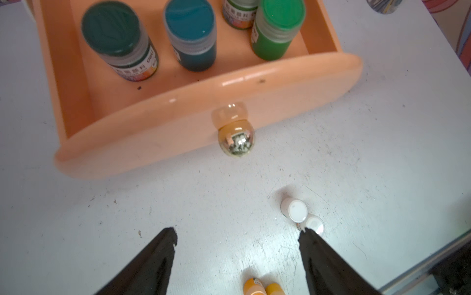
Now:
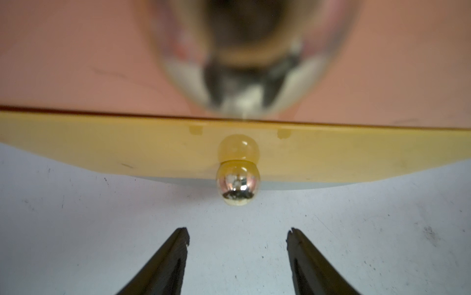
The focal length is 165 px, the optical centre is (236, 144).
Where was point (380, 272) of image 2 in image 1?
[290, 120]
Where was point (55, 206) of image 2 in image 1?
hidden
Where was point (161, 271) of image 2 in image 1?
on the gripper
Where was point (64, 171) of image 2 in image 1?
hidden
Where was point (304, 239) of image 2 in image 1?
on the gripper
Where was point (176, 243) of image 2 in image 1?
on the gripper
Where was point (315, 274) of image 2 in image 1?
on the gripper
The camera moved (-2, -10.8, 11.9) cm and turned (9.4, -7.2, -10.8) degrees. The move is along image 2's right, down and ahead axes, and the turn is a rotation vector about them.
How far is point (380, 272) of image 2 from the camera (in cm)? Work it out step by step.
Same point in image 1: (290, 120)
Lens distortion: small, but non-square pixels can throw off triangulation
Depth ≈ 19.1 cm
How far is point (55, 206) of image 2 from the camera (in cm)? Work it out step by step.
Same point in image 1: hidden, so can't triangulate
Depth ≈ 20.4 cm
